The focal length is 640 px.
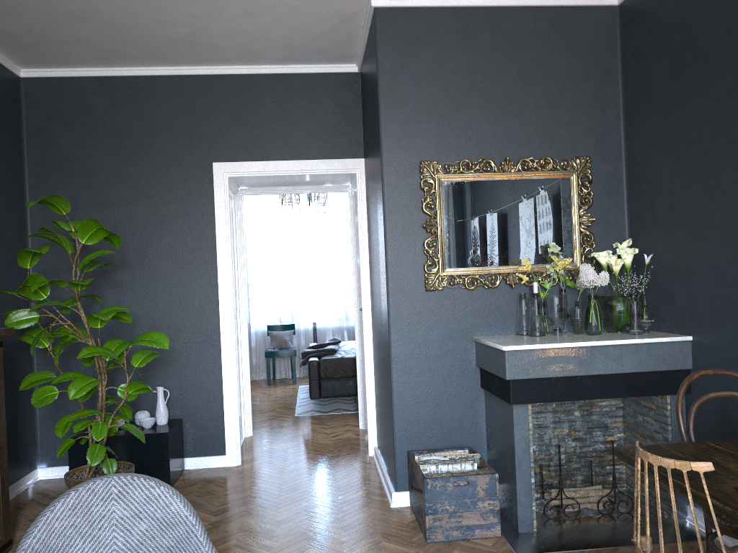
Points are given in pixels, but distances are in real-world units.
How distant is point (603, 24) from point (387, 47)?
1338 millimetres

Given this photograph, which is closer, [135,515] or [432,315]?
[135,515]

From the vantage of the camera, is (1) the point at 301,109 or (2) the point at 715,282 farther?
(1) the point at 301,109

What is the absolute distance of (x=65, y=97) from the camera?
4.71 m

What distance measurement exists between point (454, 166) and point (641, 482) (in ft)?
6.96

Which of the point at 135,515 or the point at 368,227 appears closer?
the point at 135,515

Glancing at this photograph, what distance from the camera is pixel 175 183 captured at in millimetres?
4781

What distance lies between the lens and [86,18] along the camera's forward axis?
12.7ft

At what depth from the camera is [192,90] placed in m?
4.79

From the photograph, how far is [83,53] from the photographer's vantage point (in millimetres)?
4420

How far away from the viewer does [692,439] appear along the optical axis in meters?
2.38

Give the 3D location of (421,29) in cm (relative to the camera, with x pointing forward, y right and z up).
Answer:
(380, 31, 153)

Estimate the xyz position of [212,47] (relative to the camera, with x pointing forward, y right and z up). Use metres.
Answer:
(4.41, -1.08, 1.65)

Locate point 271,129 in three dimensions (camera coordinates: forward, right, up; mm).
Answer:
(4845, -740, 1189)

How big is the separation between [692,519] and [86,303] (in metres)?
4.17

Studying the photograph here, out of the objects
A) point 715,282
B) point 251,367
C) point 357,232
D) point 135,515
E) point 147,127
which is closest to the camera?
point 135,515

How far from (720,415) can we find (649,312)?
66 centimetres

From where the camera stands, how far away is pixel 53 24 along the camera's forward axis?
3.94 meters

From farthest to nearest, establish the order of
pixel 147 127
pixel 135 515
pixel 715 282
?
pixel 147 127 > pixel 715 282 > pixel 135 515

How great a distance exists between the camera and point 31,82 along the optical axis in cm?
469

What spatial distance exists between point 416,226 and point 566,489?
1722 mm

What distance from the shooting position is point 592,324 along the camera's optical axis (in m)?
3.55

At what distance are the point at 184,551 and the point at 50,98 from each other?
13.4 feet
